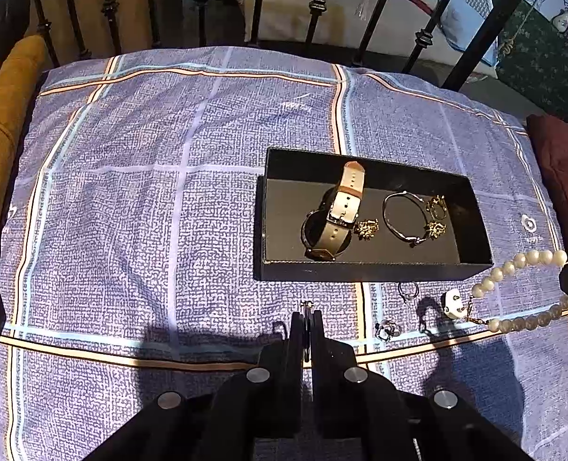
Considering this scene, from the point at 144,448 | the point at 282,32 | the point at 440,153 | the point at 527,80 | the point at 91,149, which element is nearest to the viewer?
the point at 144,448

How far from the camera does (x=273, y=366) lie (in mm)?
85

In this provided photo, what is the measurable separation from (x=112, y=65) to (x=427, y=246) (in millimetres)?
442

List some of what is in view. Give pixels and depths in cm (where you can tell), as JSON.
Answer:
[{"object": "black open box", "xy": [374, 270], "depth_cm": 20.0}, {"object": "pearl bracelet", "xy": [520, 290]}, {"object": "bangle", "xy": [402, 220]}, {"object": "beige-strap watch", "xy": [337, 220], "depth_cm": 18.8}]

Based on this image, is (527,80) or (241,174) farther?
(527,80)

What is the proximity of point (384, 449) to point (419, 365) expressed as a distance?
183 millimetres

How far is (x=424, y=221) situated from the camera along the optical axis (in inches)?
10.21

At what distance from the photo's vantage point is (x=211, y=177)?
24.2 cm

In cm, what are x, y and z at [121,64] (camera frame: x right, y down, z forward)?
(-22.2, -22.4, 29.3)

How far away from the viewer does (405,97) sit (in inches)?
13.21

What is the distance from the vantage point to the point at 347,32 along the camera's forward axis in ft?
2.73

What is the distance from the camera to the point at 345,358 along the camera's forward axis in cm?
8.7

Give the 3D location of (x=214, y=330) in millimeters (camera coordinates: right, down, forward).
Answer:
(-50, 69, 188)

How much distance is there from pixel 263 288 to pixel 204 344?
0.06m

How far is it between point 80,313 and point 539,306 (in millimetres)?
462

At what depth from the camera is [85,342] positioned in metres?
0.17

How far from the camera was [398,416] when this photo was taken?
5.7 centimetres

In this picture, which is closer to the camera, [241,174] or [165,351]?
[165,351]
